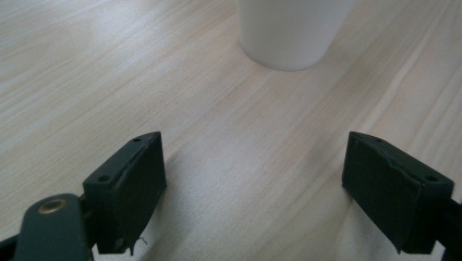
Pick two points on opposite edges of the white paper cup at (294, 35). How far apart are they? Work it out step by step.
Real span ≈ 5.0 cm
Edge pixels: (241, 35), (335, 35)
Span in pixels = 335 - 241 = 94 px
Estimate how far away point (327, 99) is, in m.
0.125
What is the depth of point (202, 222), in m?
0.095
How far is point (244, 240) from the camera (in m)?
0.091
